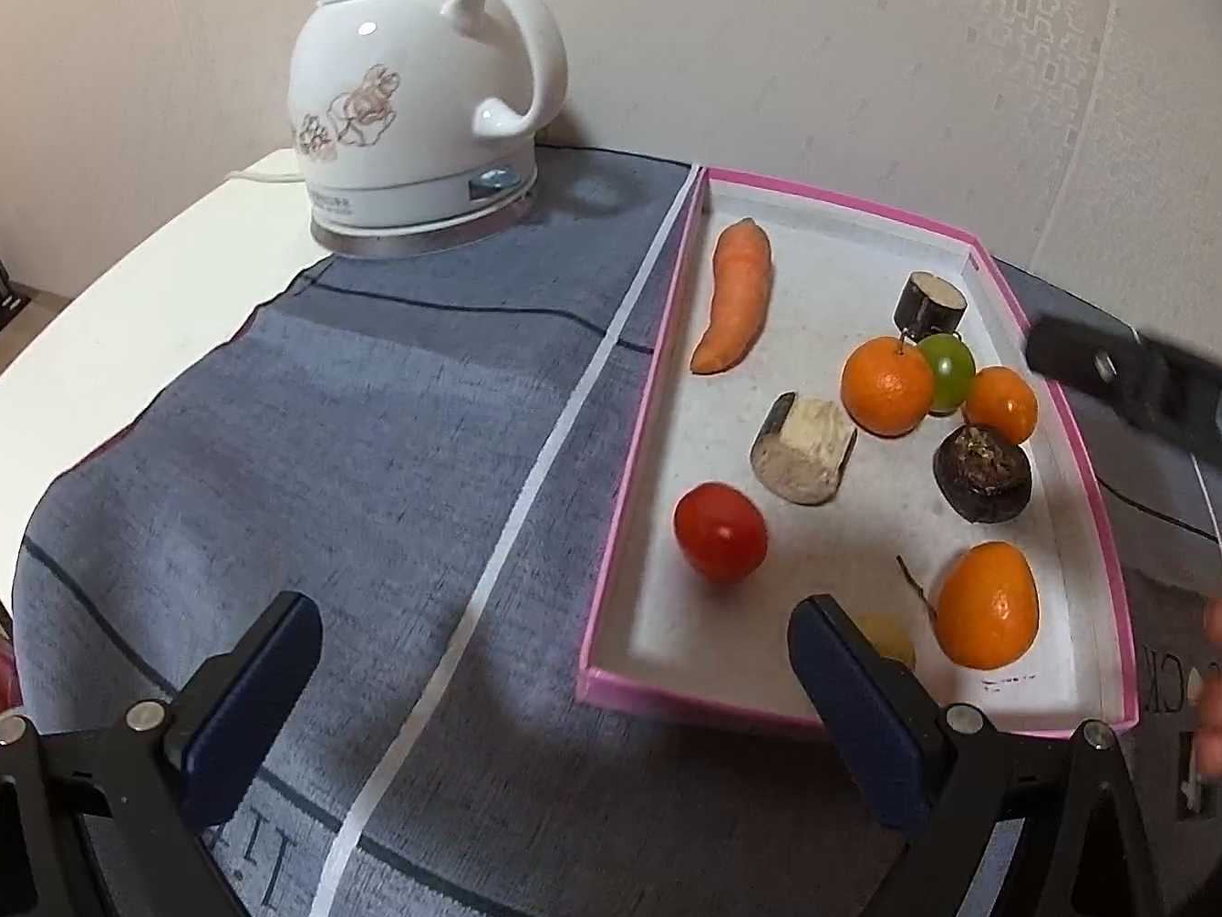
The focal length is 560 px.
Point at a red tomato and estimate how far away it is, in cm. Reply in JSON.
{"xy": [719, 533], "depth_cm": 15.1}
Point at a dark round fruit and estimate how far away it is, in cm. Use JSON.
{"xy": [982, 474], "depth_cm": 16.1}
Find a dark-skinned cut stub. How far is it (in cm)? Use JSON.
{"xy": [929, 305], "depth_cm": 22.1}
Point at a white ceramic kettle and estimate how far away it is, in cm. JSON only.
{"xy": [418, 96], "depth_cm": 23.7}
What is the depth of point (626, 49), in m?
0.32
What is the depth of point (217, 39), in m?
0.40
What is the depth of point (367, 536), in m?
0.18
